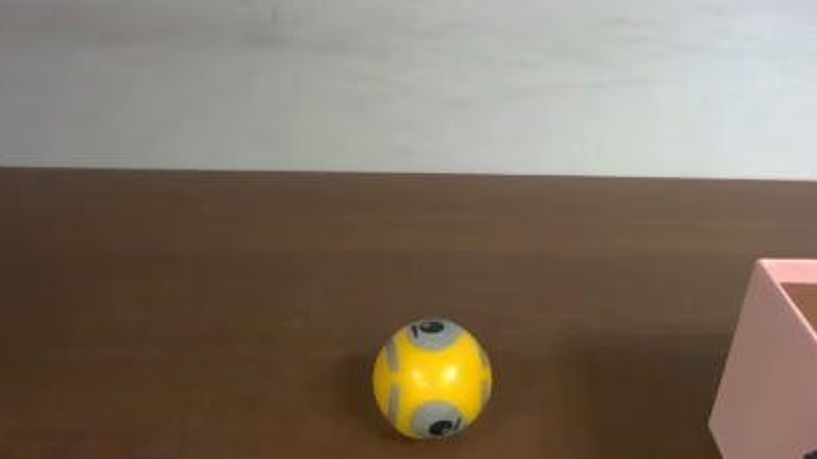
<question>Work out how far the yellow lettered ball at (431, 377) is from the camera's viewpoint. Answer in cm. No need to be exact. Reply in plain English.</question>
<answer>The camera is separated from the yellow lettered ball at (431, 377) by 31 cm.</answer>
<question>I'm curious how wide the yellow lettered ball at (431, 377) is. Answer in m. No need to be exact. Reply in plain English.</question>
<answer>The span of the yellow lettered ball at (431, 377) from edge to edge is 0.06 m.</answer>
